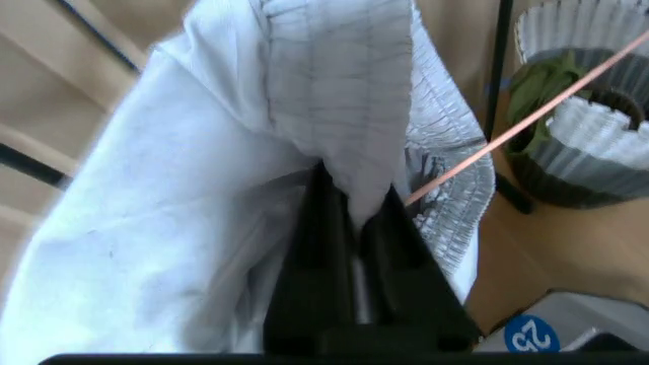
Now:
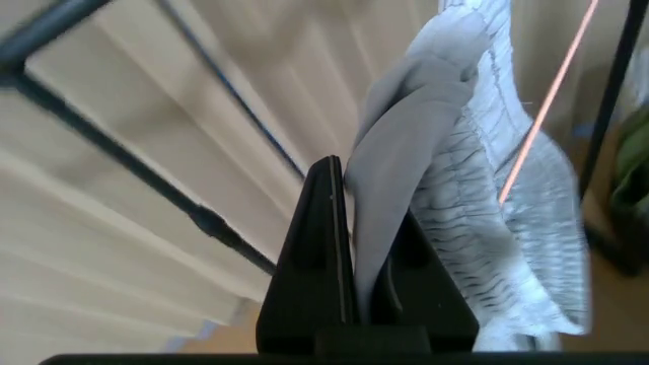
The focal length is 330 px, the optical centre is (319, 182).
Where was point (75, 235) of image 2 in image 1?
out of view
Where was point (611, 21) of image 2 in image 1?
out of view
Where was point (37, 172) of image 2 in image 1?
out of view
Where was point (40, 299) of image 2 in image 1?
out of view
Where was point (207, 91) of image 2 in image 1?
[101, 66]
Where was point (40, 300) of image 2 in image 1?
out of view
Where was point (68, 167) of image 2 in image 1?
out of view
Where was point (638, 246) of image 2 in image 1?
[531, 186]
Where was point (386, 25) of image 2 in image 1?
out of view
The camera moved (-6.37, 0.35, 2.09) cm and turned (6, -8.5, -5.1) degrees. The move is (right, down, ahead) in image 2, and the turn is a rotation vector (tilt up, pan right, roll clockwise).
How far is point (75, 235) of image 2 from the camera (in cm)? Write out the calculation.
Match in image 1: out of view, so can't triangulate
Depth ≈ 81.9 cm
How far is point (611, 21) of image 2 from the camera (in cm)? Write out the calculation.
Match in image 1: out of view, so can't triangulate
Depth ≈ 79.7 cm
